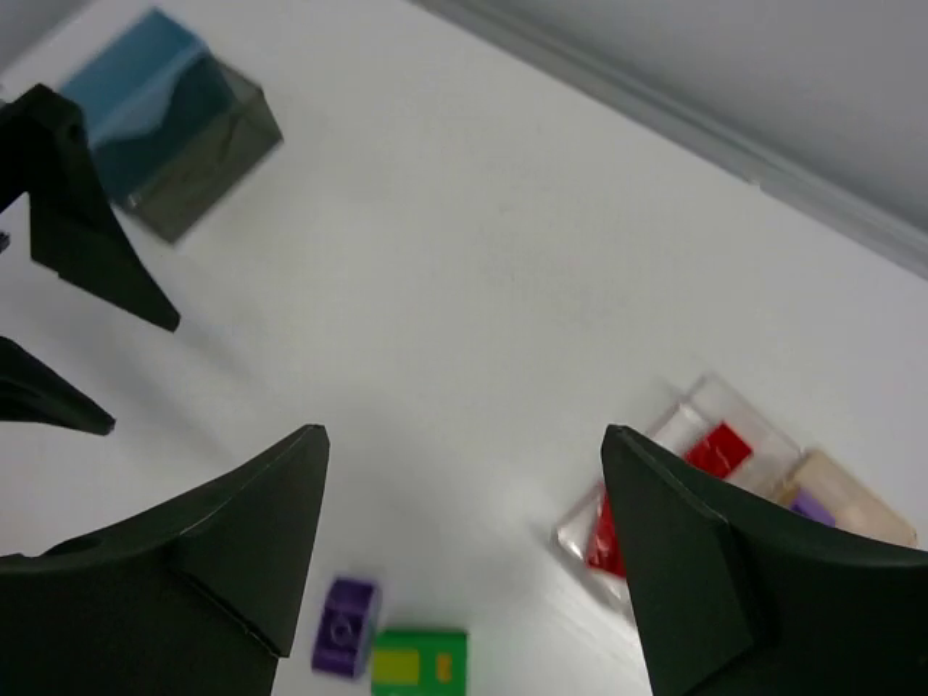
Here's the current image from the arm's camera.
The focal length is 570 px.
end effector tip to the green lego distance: 29 centimetres
